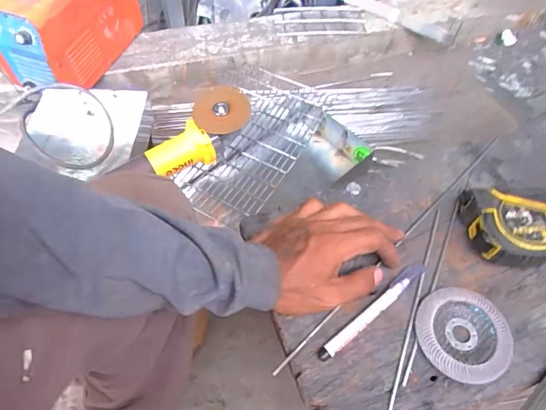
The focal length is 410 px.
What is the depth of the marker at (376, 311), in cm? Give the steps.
Opposite edges: (320, 359), (421, 264)
True size parallel to the image plane: about 12.7 cm
Size in the image = sqrt((421 - 320)^2 + (359 - 264)^2) = 139 px
Depth = focal length * true size / size in the image = 410 * 12.7 / 139 = 37.5 cm
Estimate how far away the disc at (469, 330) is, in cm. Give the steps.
Opposite edges: (416, 336), (512, 336)
True size parallel to the image plane: about 8.7 cm
Size in the image = 512 - 416 = 96 px
Depth = focal length * true size / size in the image = 410 * 8.7 / 96 = 37.2 cm
